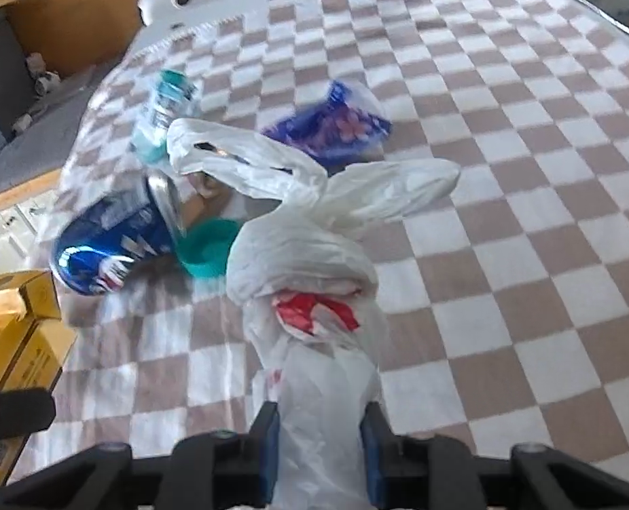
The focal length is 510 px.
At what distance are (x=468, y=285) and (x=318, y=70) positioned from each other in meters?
0.337

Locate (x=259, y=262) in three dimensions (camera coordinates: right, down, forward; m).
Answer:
(-0.017, 0.002, 0.158)

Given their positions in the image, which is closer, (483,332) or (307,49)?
(483,332)

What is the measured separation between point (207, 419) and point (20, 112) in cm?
141.9

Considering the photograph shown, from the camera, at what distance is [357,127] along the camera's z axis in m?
0.366

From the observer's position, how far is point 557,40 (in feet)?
1.601

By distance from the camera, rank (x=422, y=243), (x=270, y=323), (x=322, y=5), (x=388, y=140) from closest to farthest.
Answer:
(x=270, y=323) < (x=422, y=243) < (x=388, y=140) < (x=322, y=5)

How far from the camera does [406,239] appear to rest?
1.084 feet

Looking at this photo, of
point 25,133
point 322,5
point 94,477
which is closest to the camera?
point 94,477

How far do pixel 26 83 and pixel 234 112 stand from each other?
1.244 meters

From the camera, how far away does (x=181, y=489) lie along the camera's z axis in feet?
0.235

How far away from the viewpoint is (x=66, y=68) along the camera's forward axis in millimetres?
1439

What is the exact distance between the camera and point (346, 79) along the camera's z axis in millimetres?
507

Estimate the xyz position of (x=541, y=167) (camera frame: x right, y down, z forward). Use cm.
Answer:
(16.9, -6.8, 35.0)

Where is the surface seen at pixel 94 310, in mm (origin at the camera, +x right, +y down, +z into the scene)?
(-164, 40, 351)

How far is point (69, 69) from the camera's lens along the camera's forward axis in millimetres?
1449

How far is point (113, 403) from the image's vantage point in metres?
0.289

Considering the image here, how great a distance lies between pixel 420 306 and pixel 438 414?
7.1 centimetres

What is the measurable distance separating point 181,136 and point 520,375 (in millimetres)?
201

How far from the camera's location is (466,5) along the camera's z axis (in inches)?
23.25

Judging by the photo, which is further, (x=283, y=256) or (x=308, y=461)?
(x=283, y=256)

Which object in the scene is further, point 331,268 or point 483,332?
point 483,332

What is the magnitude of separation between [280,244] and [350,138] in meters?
0.222
